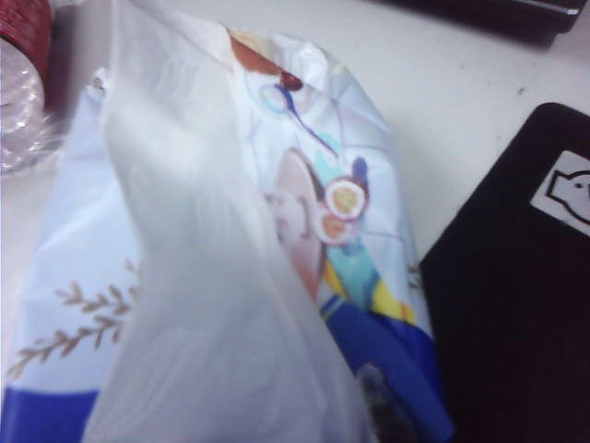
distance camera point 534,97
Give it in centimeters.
Point 534,97 sits about 20 centimeters away.
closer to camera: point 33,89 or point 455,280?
Point 455,280 is in front.
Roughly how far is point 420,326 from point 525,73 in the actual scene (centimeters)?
approx 17 centimeters
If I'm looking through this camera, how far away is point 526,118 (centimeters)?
About 20 centimeters.
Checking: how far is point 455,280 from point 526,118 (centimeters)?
Around 9 centimeters.
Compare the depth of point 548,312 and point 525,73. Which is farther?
Farther: point 525,73
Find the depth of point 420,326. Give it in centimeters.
Point 420,326 sits about 10 centimeters away.
